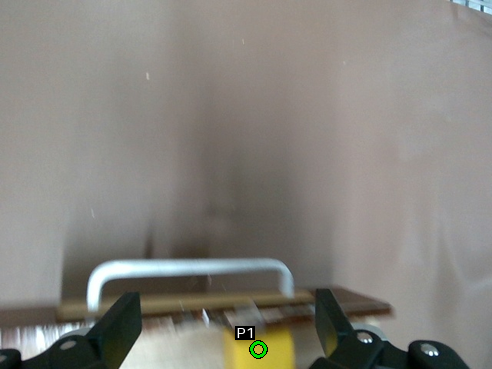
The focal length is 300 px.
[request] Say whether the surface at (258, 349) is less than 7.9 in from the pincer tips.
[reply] Yes
